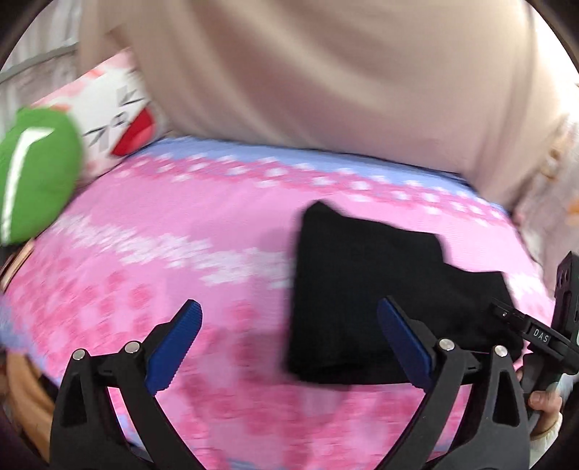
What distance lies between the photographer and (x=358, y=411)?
0.500 ft

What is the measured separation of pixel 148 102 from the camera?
47.0 cm

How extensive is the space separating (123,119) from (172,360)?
0.645 meters

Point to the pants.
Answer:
(380,296)

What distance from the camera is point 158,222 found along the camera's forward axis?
0.327 meters

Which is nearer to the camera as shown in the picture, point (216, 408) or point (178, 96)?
point (216, 408)

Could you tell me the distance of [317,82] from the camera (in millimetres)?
369

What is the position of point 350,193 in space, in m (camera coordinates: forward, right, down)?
(0.434, 0.125, -0.085)

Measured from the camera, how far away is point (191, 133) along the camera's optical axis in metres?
0.582

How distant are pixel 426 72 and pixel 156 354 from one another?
0.554 m

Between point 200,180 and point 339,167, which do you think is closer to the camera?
point 200,180

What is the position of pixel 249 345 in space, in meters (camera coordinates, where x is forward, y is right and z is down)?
(0.204, -0.040, 0.112)

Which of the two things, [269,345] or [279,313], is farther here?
[279,313]

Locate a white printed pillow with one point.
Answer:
(115, 104)

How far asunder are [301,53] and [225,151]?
0.324 metres

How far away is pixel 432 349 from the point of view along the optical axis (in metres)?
0.061

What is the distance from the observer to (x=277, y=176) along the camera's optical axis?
0.460m

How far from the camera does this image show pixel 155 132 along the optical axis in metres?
0.535

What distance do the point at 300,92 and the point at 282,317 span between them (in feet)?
1.411
